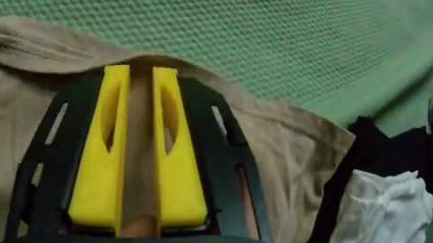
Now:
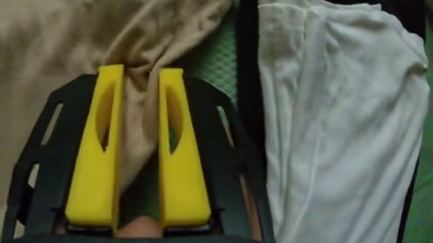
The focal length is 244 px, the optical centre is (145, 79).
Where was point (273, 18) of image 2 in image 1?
[356, 209]
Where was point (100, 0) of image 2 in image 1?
hidden
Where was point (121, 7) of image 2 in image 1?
hidden
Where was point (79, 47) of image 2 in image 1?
hidden
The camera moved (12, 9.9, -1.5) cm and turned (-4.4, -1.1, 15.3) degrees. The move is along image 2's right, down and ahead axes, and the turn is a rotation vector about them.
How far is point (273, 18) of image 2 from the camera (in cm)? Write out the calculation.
In image 1: (356, 209)
Lens distortion: too large to triangulate
Depth by eye ~ 17.2 cm
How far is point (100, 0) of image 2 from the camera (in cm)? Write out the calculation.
In image 1: hidden, so can't triangulate
Depth by eye ~ 18.8 cm
